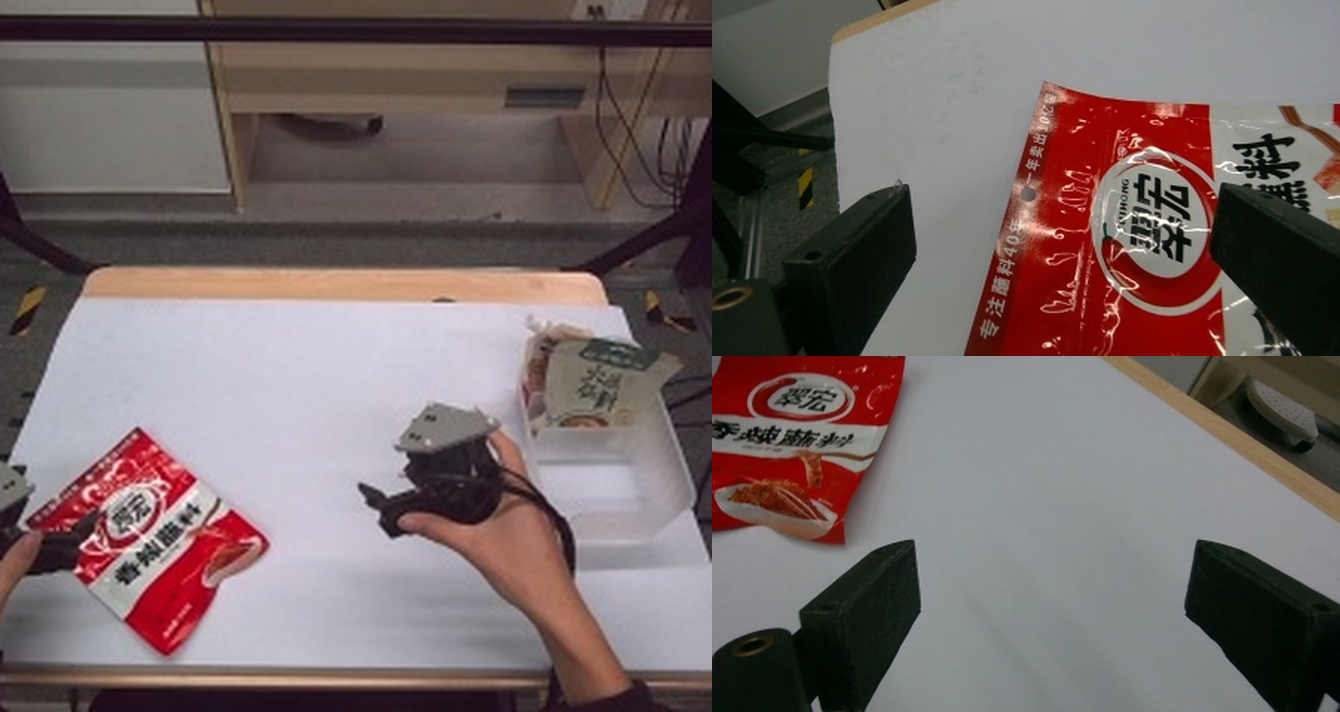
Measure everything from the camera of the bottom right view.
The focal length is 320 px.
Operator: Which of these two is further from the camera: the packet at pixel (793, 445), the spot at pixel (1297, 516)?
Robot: the spot at pixel (1297, 516)
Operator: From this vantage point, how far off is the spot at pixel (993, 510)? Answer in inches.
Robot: 9.9 in
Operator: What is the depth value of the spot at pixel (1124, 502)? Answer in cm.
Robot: 28.0 cm
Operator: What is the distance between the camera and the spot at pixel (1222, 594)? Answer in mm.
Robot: 82 mm
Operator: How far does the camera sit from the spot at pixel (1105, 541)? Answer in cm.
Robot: 25.3 cm
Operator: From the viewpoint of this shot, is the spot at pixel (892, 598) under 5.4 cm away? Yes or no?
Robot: no
